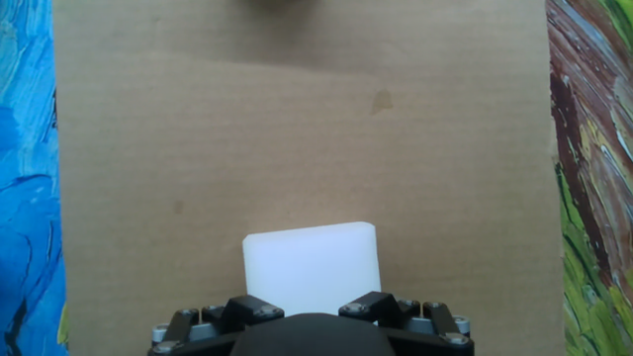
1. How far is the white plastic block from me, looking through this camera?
About 22.4 cm from the camera.
